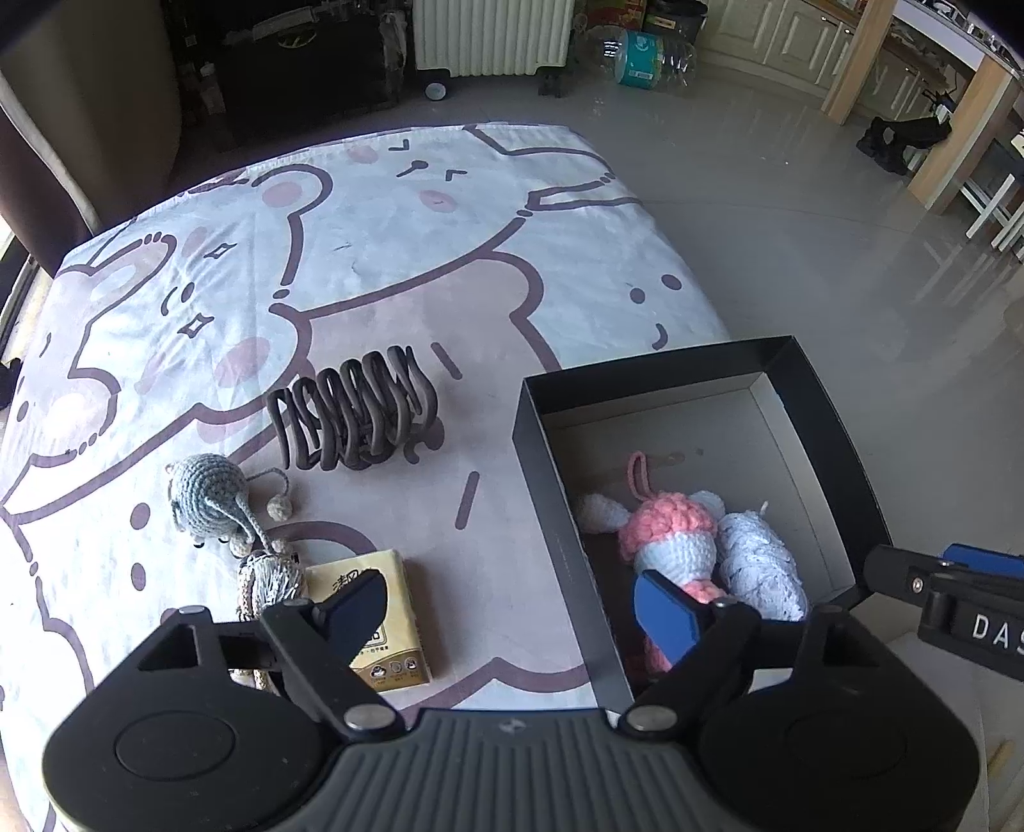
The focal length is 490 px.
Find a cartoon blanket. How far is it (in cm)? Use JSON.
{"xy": [496, 249], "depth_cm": 34.8}
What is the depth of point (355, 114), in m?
0.653
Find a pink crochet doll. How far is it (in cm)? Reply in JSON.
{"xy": [670, 536], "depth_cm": 22.5}
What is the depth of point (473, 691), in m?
0.243
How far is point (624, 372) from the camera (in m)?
0.252
